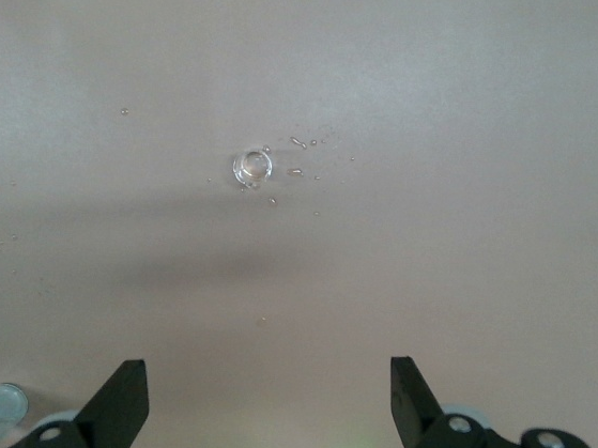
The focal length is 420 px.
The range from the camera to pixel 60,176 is 62 centimetres.
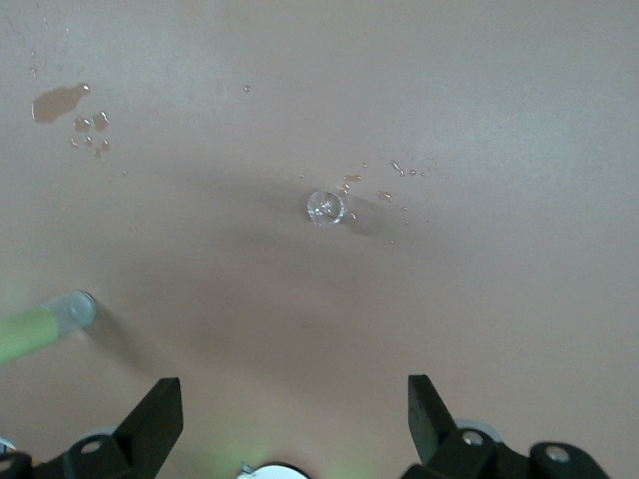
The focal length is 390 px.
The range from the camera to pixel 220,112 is 60 centimetres.
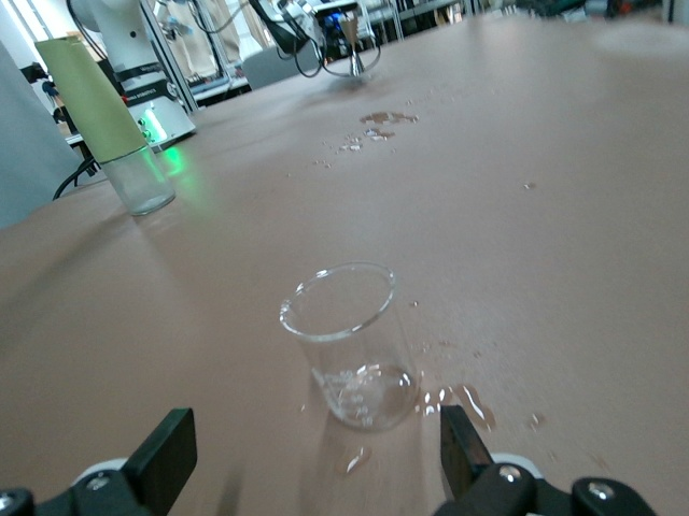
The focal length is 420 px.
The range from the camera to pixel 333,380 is 22 centimetres.
